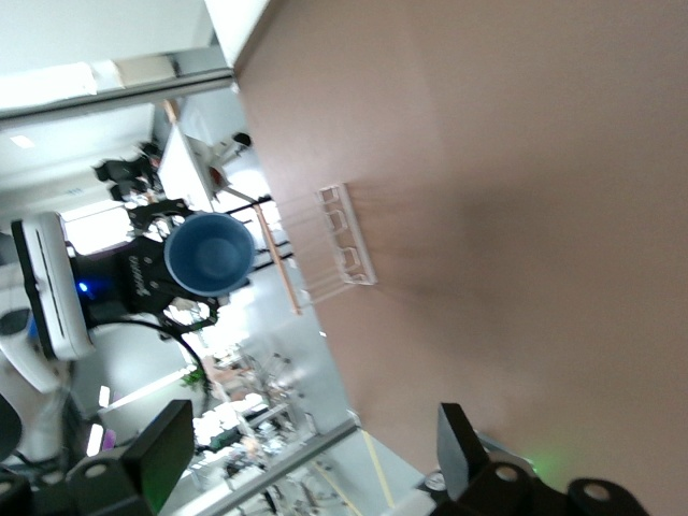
**Any idea how far the cup at pixel (212, 254) is from the rack at pixel (338, 249)?**
65.0 cm.

**Find out if the surface at (85, 477) is farther than 20 cm from the camera**
No.

**Guess how far the rack at pixel (338, 249) is from the lens.**
100.4 cm.

